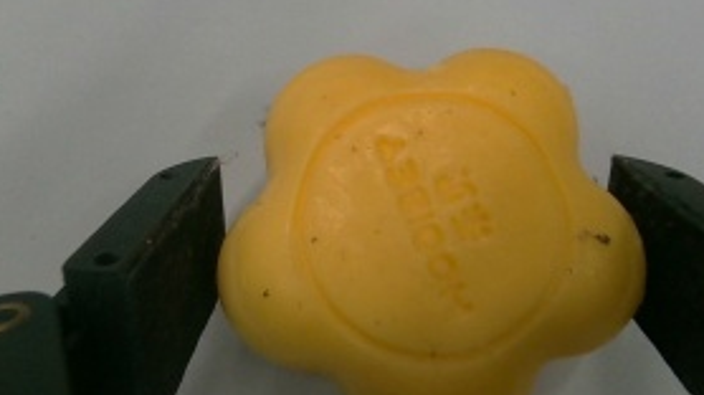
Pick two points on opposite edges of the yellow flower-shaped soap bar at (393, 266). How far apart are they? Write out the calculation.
Actual size ≈ 5.4 cm
Edges: (294, 366), (566, 94)
Apparent size = √((566 - 294)² + (366 - 94)²) = 385 px
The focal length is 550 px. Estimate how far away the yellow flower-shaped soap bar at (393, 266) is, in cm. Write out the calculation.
Distance from the camera = focal length × actual size / apparent size = 550 × 5.4 / 385 = 7.7 cm
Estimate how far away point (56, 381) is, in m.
0.055
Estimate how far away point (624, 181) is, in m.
0.088
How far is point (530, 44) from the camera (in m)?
0.124
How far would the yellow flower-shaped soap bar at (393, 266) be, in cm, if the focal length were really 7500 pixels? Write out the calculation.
Distance from the camera = focal length × actual size / apparent size = 7500 × 5.4 / 385 = 105.2 cm
